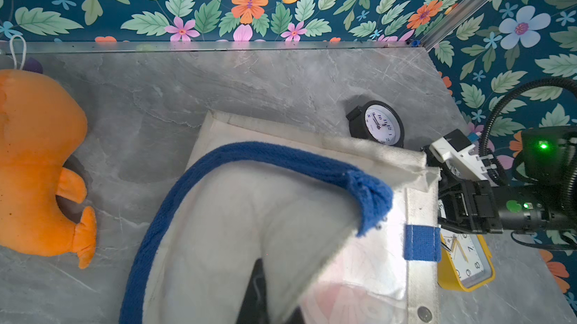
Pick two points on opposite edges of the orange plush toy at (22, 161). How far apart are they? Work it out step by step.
True span ≈ 19.0 cm
Edges: (22, 70), (22, 253)
Span in pixels = 253 − 70 = 183 px
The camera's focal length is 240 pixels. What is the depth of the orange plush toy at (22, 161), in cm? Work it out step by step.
Depth = focal length × true span / span in pixels = 240 × 19.0 / 183 = 24.9 cm
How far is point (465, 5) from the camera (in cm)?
61.9
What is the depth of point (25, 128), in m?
0.251
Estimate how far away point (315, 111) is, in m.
0.489
